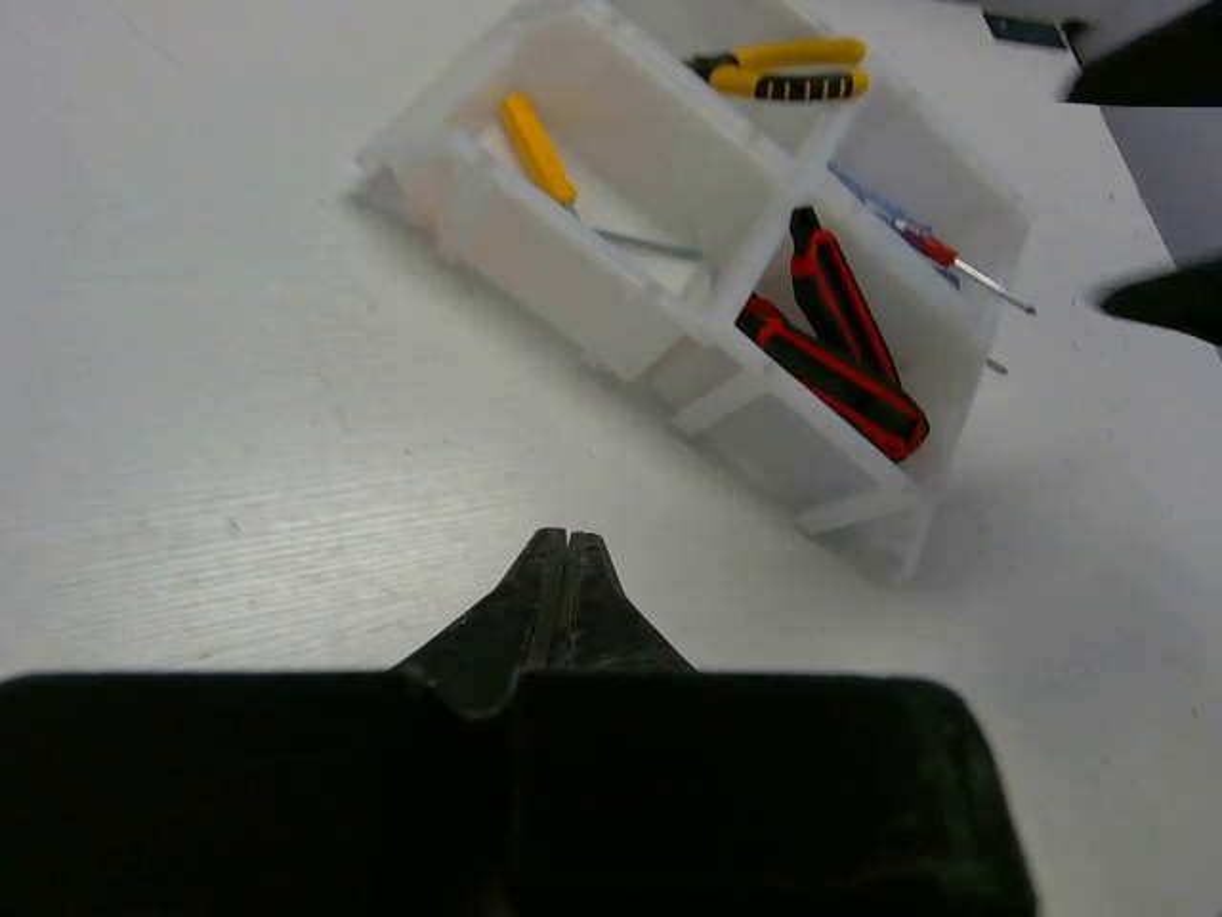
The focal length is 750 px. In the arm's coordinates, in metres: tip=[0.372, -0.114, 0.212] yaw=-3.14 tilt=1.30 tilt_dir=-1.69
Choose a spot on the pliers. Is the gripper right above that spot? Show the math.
Pliers: pixel (732, 71)
Going straight down, the gripper lands at: (405, 666)
Offset right in the image ~ 0.131 m
Offset up in the image ~ 0.317 m
Image right, in the arm's axes = (cos(yaw), sin(yaw)) = (cos(-3.14), sin(-3.14)) = (-1.000, -0.002)
Image up, in the arm's axes = (-sin(yaw), cos(yaw)) = (0.002, -1.000)
Move = offset right * image right + offset up * image up = 0.131 * (-1.000, -0.002) + 0.317 * (0.002, -1.000) = (-0.130, -0.317) m
New position = tip + move = (0.372, -0.114) + (-0.130, -0.317) = (0.242, -0.431) m
Distance to move = sqrt((-0.130)**2 + (-0.317)**2) = 0.343 m
Lined up (within 0.02 m)? 0.343 >= 0.02, so no
